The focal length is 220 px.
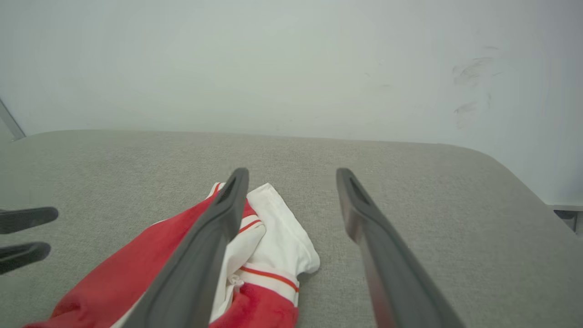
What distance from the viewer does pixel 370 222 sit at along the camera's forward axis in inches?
2.97

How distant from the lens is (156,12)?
506 millimetres

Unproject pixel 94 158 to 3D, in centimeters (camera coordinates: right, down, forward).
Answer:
(-35.4, -0.5, 39.2)

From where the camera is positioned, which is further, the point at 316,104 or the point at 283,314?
the point at 316,104

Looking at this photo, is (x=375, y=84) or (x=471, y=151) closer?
(x=471, y=151)

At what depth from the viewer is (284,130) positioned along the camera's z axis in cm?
63.3

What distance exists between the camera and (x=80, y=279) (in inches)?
8.37

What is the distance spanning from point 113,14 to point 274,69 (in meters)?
0.414

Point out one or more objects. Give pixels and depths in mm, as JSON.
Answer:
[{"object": "garment", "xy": [273, 241], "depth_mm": 234}]

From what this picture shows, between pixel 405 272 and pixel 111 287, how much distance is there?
0.217 meters

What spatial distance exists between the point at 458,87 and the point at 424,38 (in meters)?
0.147

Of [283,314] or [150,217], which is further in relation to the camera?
[150,217]

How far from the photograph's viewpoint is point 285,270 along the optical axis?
19.2cm

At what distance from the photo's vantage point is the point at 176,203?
293mm

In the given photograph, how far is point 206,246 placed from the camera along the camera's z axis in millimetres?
69

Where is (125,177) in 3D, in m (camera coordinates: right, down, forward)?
(-0.256, 0.025, 0.340)

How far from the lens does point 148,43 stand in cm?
54.8

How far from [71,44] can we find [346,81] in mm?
742
